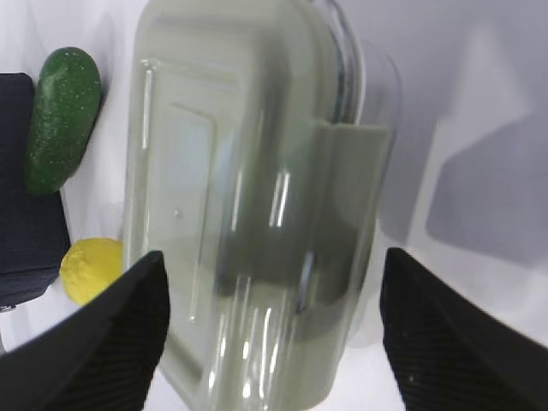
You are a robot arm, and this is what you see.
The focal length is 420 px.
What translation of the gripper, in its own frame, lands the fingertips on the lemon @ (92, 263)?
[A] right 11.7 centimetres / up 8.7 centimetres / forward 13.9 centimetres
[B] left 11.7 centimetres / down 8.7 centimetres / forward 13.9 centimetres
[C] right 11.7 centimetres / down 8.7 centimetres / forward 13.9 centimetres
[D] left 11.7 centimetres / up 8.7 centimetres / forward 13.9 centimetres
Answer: [B]
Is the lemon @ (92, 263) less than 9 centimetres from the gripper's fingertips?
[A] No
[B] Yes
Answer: [A]
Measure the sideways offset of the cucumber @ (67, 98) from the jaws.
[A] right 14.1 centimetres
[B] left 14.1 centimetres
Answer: [B]
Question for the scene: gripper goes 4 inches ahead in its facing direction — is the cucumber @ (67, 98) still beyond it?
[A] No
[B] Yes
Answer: [B]
